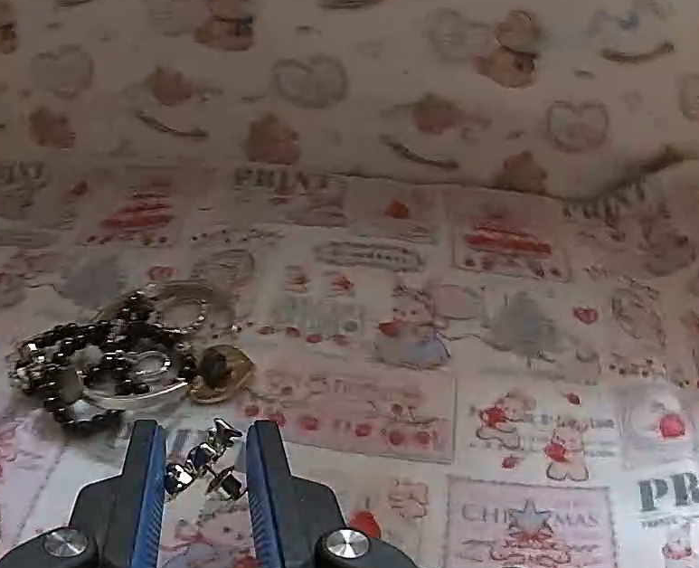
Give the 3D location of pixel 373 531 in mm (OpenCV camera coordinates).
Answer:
(10, 68, 145)

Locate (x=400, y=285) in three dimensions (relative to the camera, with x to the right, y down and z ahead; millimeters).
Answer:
(20, 1, 219)

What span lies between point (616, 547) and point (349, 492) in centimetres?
8.5

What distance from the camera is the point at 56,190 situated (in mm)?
276

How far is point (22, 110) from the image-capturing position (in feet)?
0.891

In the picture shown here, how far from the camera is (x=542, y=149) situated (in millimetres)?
266

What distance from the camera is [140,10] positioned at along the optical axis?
0.757 ft

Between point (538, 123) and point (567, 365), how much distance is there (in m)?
0.125

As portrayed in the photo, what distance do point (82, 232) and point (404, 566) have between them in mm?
227

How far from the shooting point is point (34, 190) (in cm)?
27.7

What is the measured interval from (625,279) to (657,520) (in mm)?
116

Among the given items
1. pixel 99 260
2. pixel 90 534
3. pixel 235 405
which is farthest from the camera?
pixel 99 260

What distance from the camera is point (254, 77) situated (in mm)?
255

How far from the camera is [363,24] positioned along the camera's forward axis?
0.764 ft

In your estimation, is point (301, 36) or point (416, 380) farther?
point (301, 36)

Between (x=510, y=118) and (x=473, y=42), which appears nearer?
(x=473, y=42)

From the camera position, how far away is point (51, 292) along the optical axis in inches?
8.37

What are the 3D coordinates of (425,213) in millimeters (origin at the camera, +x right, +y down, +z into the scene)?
(36, -32, 260)

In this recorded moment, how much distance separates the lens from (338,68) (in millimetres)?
248

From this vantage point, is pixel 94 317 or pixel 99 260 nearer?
pixel 94 317

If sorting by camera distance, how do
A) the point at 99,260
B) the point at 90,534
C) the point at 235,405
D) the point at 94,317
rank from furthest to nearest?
1. the point at 99,260
2. the point at 94,317
3. the point at 235,405
4. the point at 90,534

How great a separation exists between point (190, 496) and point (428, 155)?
0.653 ft

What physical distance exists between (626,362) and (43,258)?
25.4 cm
